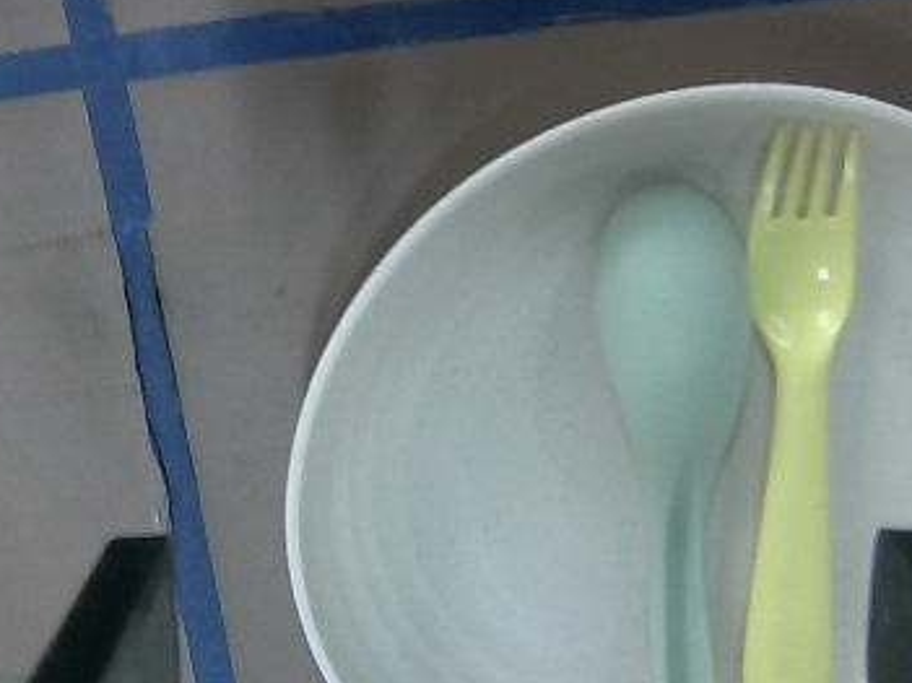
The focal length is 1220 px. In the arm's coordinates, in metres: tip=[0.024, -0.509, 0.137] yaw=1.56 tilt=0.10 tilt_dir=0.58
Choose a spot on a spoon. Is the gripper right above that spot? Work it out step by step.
Spoon: at (669, 292)
Going straight down, the gripper lands at: (467, 294)
Gap right in the image: about 0.044 m
Gap up in the image: about 0.000 m
Image right, in the arm's axes = (cos(yaw), sin(yaw)) = (cos(1.56), sin(1.56)) = (0.011, 1.000)
Image up, in the arm's axes = (-sin(yaw), cos(yaw)) = (-1.000, 0.011)
Move = gap right * image right + gap up * image up = 0.044 * (0.011, 1.000) + 0.000 * (-1.000, 0.011) = (0.000, 0.044) m
New position = tip + move = (0.024, -0.509) + (0.000, 0.044) = (0.024, -0.465) m
Length of the move = sqrt(0.000^2 + 0.044^2) = 0.044 m
Lined up (within 0.02 m)? 0.044 >= 0.02, so no
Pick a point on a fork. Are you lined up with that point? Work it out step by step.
Fork: at (804, 227)
Going straight down, the gripper lands at: (467, 294)
Gap right in the image: about 0.074 m
Gap up in the image: about 0.013 m
Image right, in the arm's axes = (cos(yaw), sin(yaw)) = (cos(1.56), sin(1.56)) = (0.011, 1.000)
Image up, in the arm's axes = (-sin(yaw), cos(yaw)) = (-1.000, 0.011)
Move = gap right * image right + gap up * image up = 0.074 * (0.011, 1.000) + 0.013 * (-1.000, 0.011) = (-0.012, 0.074) m
New position = tip + move = (0.024, -0.509) + (-0.012, 0.074) = (0.012, -0.435) m
Length of the move = sqrt((-0.012)^2 + 0.074^2) = 0.075 m
Lined up (within 0.02 m)? 0.075 >= 0.02, so no
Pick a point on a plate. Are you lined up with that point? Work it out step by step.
Plate: at (468, 512)
Going straight down, the gripper lands at: (467, 294)
Gap right in the image: about 0.001 m
Gap up in the image: about -0.058 m
Image right, in the arm's axes = (cos(yaw), sin(yaw)) = (cos(1.56), sin(1.56)) = (0.011, 1.000)
Image up, in the arm's axes = (-sin(yaw), cos(yaw)) = (-1.000, 0.011)
Move = gap right * image right + gap up * image up = 0.001 * (0.011, 1.000) + (-0.058) * (-1.000, 0.011) = (0.058, 0.000) m
New position = tip + move = (0.024, -0.509) + (0.058, 0.000) = (0.082, -0.509) m
Length of the move = sqrt(0.058^2 + 0.000^2) = 0.058 m
Lined up (within 0.02 m)? 0.058 >= 0.02, so no
